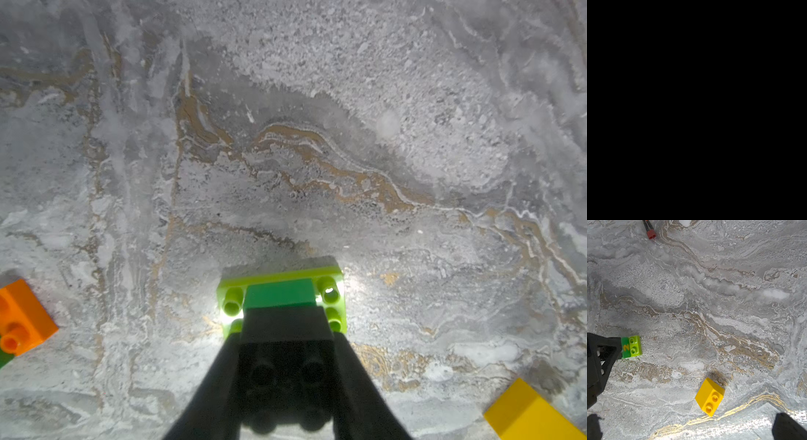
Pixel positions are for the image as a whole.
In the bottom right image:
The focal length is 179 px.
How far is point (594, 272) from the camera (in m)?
0.345
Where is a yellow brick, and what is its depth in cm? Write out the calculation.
Location: (709, 396)
Endpoints: (698, 390), (720, 403)
Size in the image = sqrt((720 - 698)^2 + (403 - 390)^2) = 26 px
Physical size: about 3.6 cm
Distance = focal length * physical size / size in the image = 179 * 3.6 / 26 = 24.8 cm
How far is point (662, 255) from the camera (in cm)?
30.7
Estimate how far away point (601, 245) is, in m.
0.345
